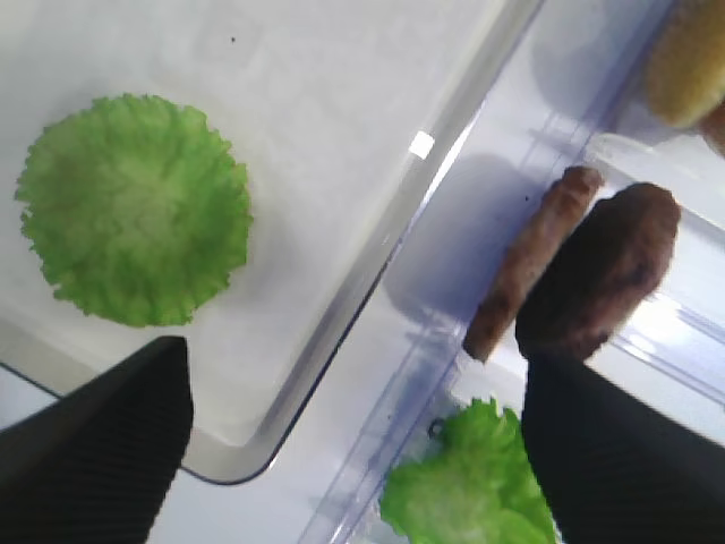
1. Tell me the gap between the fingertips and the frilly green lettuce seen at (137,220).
7.6 inches
